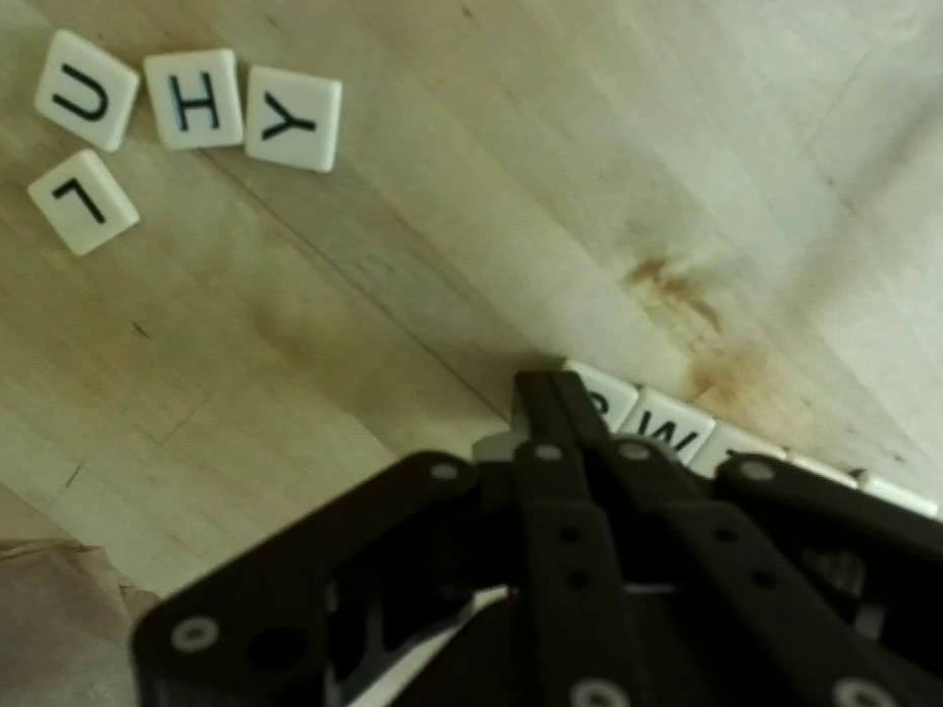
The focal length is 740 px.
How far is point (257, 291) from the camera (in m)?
0.176
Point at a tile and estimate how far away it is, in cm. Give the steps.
Pixel: (88, 85)
Endpoints: (44, 68), (130, 114)
Size in the image = √((130 - 44)² + (114 - 68)²) = 98 px
True size ≈ 2.0 cm
Depth = focal length × true size / size in the image = 740 × 2.0 / 98 = 15.1 cm
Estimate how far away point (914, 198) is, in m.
0.147
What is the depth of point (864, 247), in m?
0.152
